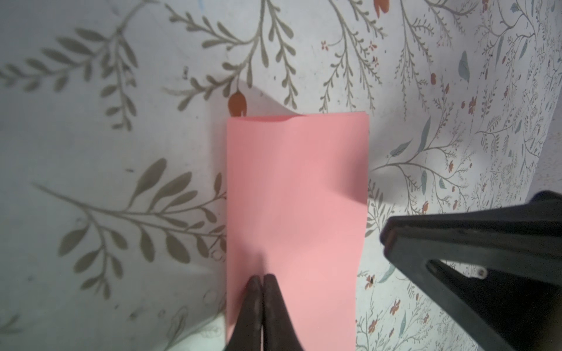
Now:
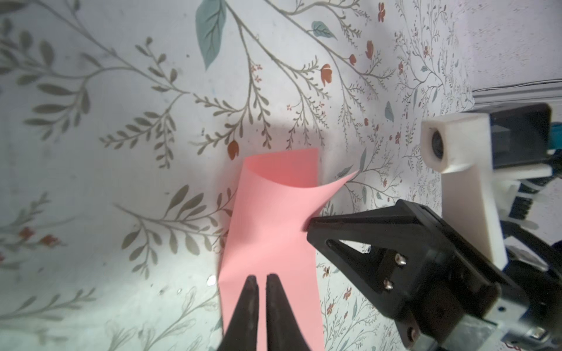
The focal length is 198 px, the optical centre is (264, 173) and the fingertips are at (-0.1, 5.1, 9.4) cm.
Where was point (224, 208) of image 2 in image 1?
[225, 195]
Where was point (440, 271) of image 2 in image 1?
out of view
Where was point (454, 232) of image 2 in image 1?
out of view
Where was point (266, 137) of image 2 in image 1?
[289, 89]
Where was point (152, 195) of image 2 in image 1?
[103, 173]
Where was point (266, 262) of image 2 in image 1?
[287, 270]
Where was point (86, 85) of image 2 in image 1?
out of view
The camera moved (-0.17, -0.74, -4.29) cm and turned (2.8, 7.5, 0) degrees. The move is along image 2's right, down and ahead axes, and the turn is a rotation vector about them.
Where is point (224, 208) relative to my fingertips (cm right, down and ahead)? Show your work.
Same point in image 1: (225, 195)
Lens distortion: small
With the camera's turn undone = (225, 195) rotated by (-2.8, -7.5, 0) degrees = (197, 206)
Disparity in x = 197 - 224 = -27 px
Pixels from centre = 197 - 264 = -67 px
Depth = (focal length * move right - pixels from centre * move ahead) / disparity = (198 * (-0.17) - (-67) * (-4.29)) / (-27) = (-33.66 - 287.43) / (-27) = -321.09 / (-27) = 11.9 cm
Right of the camera = (x - centre x) * depth / focal length = (224 - 264) * 11.9 / 198 = -2.4 cm
Down from the camera = (y - centre y) * depth / focal length = (208 - 173) * 11.9 / 198 = 2.1 cm
Offset = (right, down, depth) - fingertips = (-2.4, 2.1, 11.9) - (-0.1, 5.1, 9.4) = (-2.3, -3.0, 2.5) cm
Is that point where the fingertips would close? no
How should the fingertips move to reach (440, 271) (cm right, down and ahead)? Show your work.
Same point in image 1: out of view, so can't triangulate
Depth by eye ≈ 12.5 cm
Right of the camera ≈ 11.3 cm
Down from the camera ≈ 5.8 cm
Offset = (right, down, depth) - fingertips = (11.3, 5.8, 12.5) - (-0.1, 5.1, 9.4) = (11.4, 0.7, 3.1) cm
Is that point where the fingertips would close? no
